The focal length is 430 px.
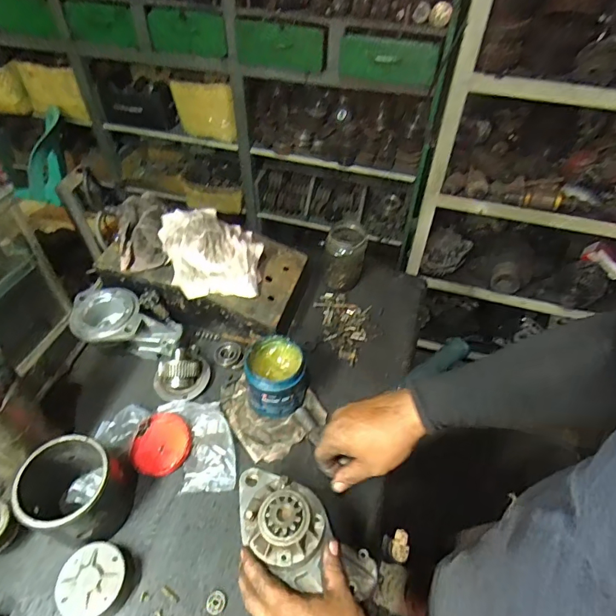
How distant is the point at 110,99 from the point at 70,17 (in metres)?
0.266

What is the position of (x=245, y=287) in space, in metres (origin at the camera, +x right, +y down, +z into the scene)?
(-0.107, -0.035, 0.731)

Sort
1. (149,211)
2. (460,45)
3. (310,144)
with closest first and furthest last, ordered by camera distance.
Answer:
(149,211), (460,45), (310,144)

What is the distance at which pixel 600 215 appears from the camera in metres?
1.139

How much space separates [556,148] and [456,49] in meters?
0.423

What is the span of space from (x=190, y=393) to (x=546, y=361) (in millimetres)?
517

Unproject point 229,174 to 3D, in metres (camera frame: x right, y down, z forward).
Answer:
(-0.320, -0.542, 1.732)

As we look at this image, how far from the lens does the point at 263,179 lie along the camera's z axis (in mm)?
1691

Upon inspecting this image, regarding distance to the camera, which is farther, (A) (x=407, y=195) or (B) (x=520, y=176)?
(A) (x=407, y=195)

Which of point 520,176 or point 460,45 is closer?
point 460,45

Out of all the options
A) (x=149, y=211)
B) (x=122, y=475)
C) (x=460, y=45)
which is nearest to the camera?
(x=122, y=475)

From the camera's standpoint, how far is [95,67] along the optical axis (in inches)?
58.60

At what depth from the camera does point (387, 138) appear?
1380 mm

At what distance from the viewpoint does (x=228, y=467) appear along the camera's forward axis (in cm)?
62.9

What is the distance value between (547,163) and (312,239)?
95.6 centimetres

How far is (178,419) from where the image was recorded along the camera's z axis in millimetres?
675

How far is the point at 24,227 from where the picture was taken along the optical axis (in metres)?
0.663

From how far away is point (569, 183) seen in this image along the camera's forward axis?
116.1 cm

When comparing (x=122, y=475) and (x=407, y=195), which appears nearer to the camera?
(x=122, y=475)

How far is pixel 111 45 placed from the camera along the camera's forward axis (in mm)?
1389

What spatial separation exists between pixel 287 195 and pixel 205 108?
0.439m

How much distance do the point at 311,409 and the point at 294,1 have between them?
1.196 metres

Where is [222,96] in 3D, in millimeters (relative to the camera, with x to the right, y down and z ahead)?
(-288, -708, 1425)
